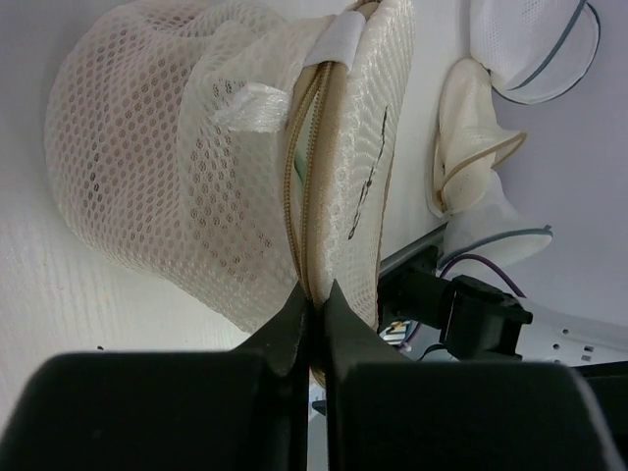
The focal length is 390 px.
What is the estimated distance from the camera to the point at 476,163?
471 millimetres

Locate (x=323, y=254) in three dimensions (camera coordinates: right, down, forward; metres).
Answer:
(0.001, 0.005, 0.113)

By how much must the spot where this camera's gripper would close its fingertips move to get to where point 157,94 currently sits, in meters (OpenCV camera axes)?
(-0.063, -0.076, 0.004)

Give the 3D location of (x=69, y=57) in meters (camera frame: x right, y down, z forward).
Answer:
(-0.112, -0.081, 0.171)

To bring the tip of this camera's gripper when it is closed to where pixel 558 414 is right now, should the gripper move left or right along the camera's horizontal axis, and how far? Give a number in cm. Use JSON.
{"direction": "right", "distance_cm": 2.1}

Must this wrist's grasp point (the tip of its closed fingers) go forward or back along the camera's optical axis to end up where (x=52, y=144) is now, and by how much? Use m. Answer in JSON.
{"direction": "forward", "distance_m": 0.024}

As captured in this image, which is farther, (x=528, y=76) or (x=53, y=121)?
(x=528, y=76)

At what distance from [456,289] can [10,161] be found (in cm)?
40.8

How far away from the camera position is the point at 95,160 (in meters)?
0.165

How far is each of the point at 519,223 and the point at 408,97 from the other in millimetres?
240

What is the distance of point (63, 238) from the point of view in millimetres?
192

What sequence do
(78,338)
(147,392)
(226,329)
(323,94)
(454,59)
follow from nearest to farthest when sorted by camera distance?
(147,392) → (323,94) → (78,338) → (226,329) → (454,59)

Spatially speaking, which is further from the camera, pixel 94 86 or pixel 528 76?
pixel 528 76

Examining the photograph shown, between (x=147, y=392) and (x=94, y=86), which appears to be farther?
(x=94, y=86)

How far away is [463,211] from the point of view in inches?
21.09

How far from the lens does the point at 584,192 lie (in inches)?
23.45

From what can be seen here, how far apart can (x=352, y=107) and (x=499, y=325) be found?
1.172 ft

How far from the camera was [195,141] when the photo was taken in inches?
5.23

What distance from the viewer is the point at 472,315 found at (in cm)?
40.7

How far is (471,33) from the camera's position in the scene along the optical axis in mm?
471

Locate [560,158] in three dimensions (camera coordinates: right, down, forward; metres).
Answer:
(0.381, -0.124, 0.601)

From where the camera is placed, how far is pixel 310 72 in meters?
0.108

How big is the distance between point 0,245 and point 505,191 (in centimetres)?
68.6

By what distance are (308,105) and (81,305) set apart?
17.6 cm

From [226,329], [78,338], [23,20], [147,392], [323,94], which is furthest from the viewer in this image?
[226,329]

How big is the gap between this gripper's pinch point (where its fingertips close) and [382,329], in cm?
36.2

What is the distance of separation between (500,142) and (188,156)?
428mm
